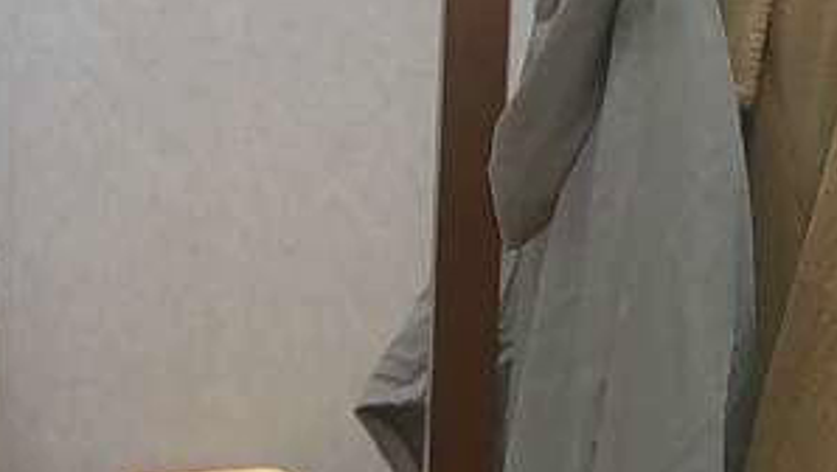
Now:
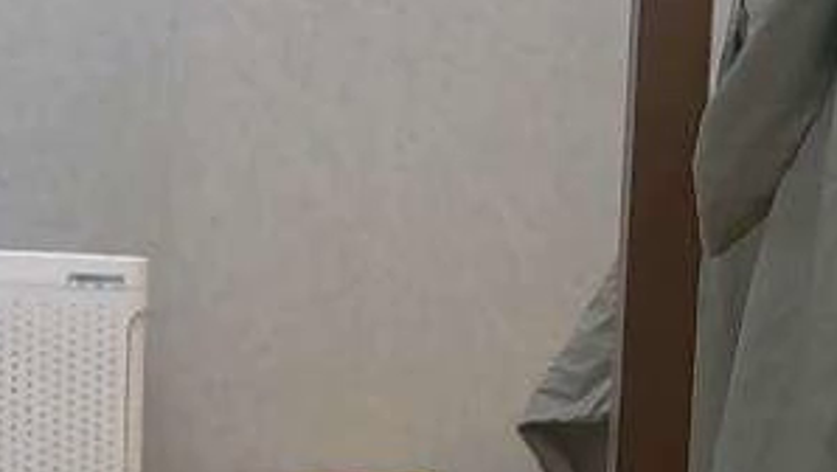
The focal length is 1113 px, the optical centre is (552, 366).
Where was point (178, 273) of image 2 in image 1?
[22, 269]
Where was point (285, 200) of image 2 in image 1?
[132, 195]
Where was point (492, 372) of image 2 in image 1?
[345, 364]
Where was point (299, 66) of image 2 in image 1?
[144, 61]
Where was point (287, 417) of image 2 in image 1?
[138, 411]
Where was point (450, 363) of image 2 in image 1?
[303, 356]
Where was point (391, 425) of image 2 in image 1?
[244, 418]
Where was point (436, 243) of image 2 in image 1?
[287, 237]
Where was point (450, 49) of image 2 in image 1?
[299, 46]
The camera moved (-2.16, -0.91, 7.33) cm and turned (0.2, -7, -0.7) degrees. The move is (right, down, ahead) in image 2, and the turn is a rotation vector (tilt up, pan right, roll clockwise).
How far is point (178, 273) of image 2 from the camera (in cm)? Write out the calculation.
Same point in image 1: (22, 269)
Lens distortion: small
Without the rotation = (22, 269) rotated by (-0.2, 7, 0.7) degrees = (182, 272)
Shift in x = 182 - 178 = 4 px, too small to triangulate
Depth ≈ 186.5 cm
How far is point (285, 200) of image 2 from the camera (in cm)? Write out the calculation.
Same point in image 1: (132, 195)
Lens distortion: small
Without the rotation = (132, 195) rotated by (-0.2, 7, 0.7) degrees = (283, 201)
Shift in x = 283 - 285 = -2 px, too small to triangulate
Depth ≈ 193.1 cm
